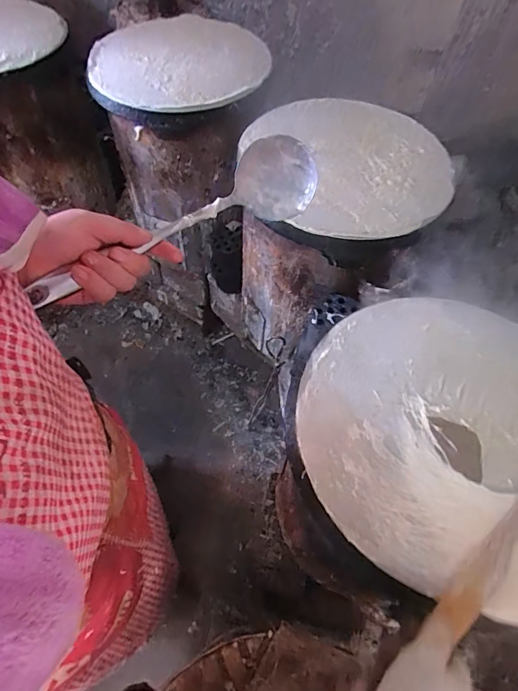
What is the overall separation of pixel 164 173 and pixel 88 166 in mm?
356

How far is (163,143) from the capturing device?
2.907 ft

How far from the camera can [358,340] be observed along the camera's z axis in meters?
0.560

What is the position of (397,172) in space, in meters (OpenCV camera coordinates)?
(0.245, -0.308, 0.731)

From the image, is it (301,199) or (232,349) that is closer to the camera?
(301,199)

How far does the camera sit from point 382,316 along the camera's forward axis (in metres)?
0.583

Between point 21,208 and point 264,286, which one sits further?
point 264,286

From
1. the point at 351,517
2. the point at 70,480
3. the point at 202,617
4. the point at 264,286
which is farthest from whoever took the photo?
the point at 202,617

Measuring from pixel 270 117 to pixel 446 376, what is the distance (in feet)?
1.868

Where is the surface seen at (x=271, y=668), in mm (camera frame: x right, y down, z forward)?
(14, 344, 438)

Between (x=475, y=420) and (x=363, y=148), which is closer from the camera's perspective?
(x=475, y=420)

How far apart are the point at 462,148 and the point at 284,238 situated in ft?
3.959

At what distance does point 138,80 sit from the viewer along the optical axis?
0.918m

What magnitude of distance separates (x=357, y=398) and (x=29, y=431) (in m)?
0.370

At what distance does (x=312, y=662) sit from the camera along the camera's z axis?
0.446 m

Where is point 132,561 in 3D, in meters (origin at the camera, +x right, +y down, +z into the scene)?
(-0.138, 0.236, 0.449)

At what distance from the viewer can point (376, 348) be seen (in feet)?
1.798

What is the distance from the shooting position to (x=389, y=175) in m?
0.722

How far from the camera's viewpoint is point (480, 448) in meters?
0.478

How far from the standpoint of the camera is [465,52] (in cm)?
144.0

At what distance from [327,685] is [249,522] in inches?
32.48

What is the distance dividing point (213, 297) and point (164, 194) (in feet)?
1.272

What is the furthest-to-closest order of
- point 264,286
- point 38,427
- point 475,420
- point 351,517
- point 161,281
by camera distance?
point 161,281 → point 264,286 → point 475,420 → point 351,517 → point 38,427
